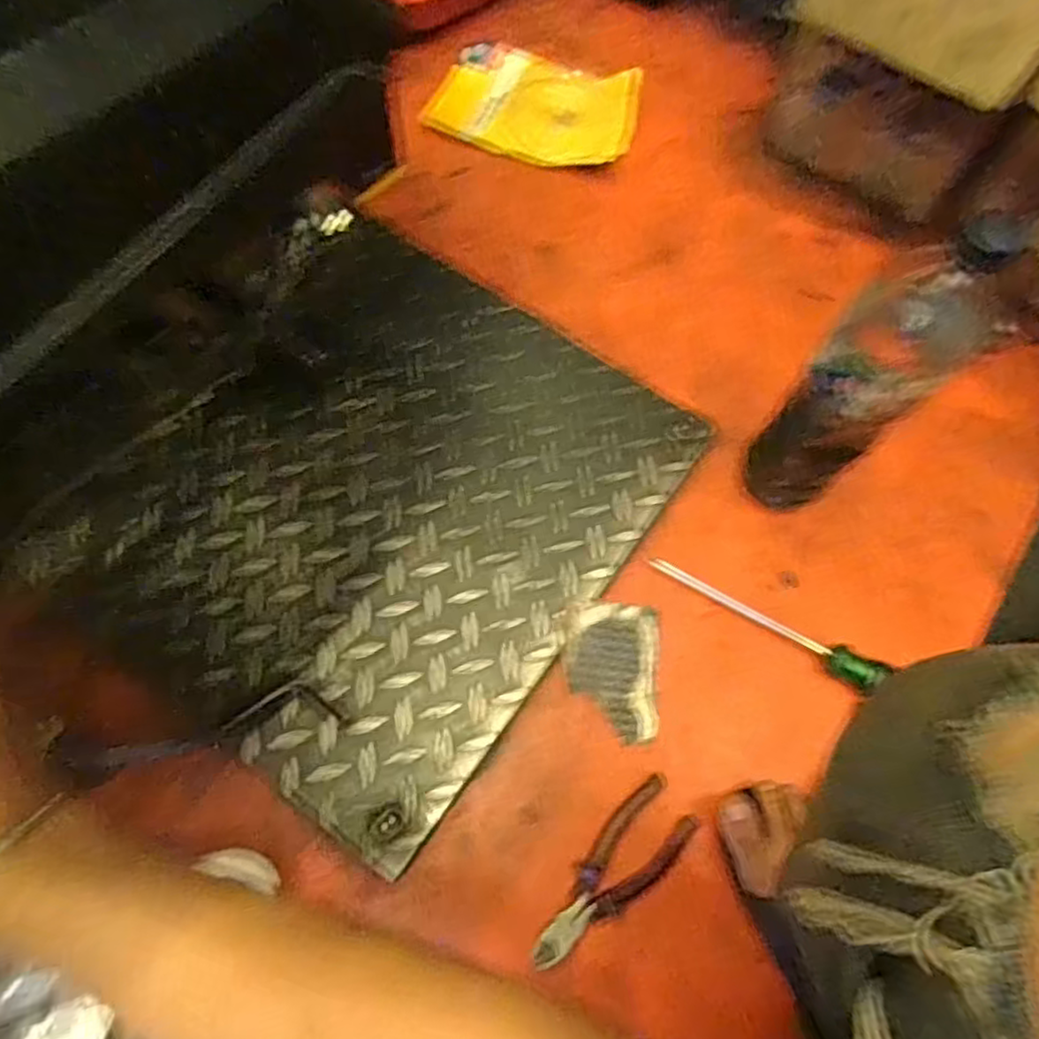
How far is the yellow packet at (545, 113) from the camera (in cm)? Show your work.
Edges: (433, 93), (636, 129)
Real size across the view ~ 25.6 cm
Size in pixels = sqrt((636 - 433)**2 + (129 - 93)**2) = 206 px
Focal length ~ 680 px
Distance from the camera = focal length * real size / size in pixels = 680 * 25.6 / 206 = 84.5 cm
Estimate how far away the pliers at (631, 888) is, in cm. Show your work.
Edges: (664, 787), (533, 957)
Real size across the view ~ 16.2 cm
Size in pixels = sqrt((664 - 533)**2 + (957 - 787)**2) = 215 px
Distance from the camera = focal length * real size / size in pixels = 680 * 16.2 / 215 = 51.2 cm
